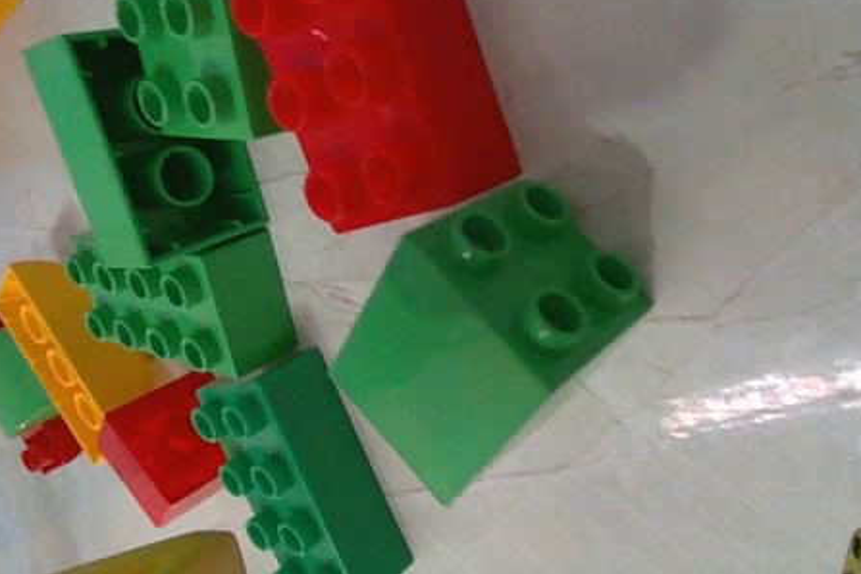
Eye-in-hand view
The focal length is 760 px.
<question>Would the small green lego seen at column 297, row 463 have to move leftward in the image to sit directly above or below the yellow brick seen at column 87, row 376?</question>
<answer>yes</answer>
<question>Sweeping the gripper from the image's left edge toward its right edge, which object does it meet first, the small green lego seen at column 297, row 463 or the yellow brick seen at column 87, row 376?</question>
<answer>the yellow brick</answer>
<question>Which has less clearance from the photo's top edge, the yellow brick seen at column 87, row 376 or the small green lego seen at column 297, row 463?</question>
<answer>the yellow brick</answer>
